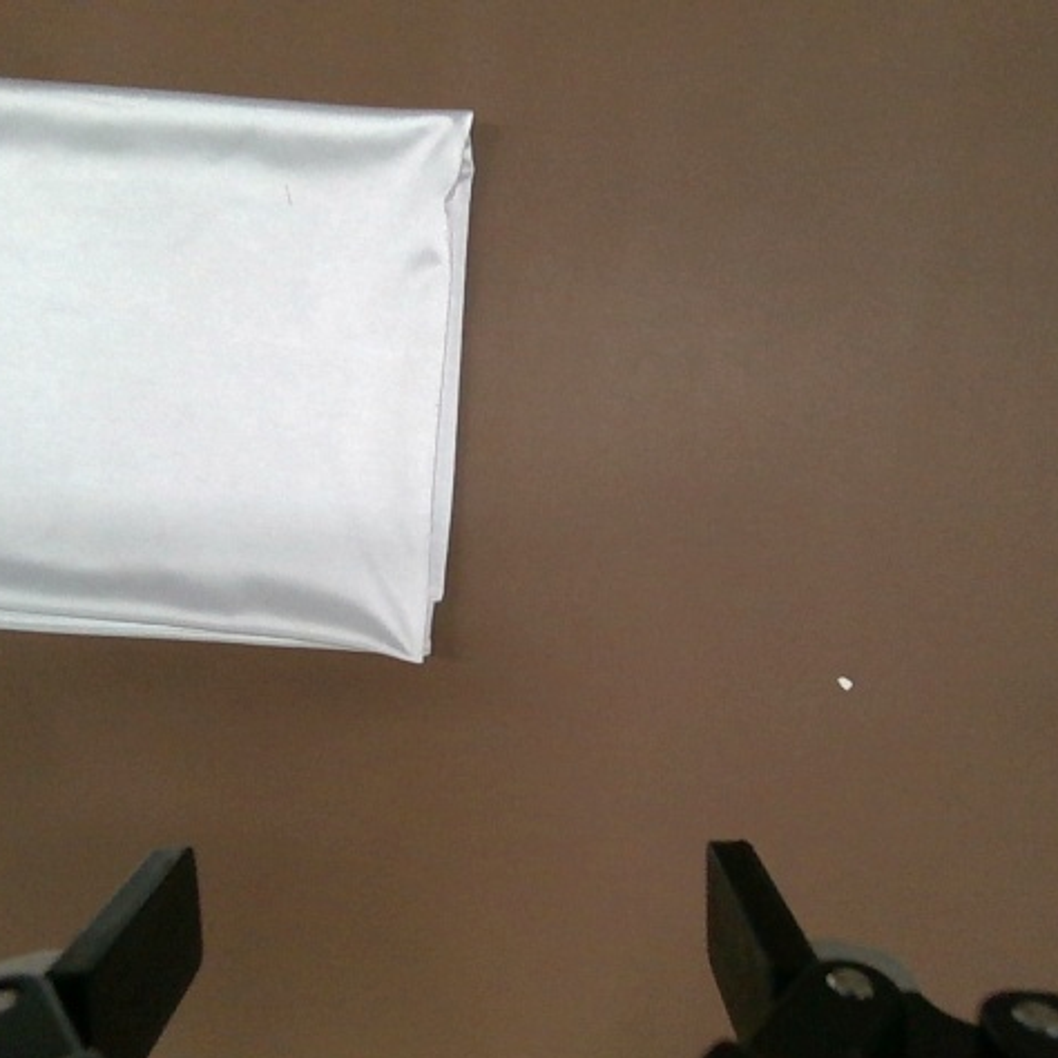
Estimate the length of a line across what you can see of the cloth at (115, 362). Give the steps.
Real span ≈ 34.8 cm
Edges: (96, 631), (136, 93)
Apparent span = √((136 - 96)² + (631 - 93)²) = 539 px
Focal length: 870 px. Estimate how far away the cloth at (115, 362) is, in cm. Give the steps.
Distance from the camera = focal length · real span / apparent span = 870 · 34.8 / 539 = 56.2 cm
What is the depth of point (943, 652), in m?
0.591
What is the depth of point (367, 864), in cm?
60.7
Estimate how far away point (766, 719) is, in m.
0.596
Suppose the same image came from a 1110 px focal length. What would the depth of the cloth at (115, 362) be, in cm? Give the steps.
Distance from the camera = focal length · real span / apparent span = 1110 · 34.8 / 539 = 71.7 cm
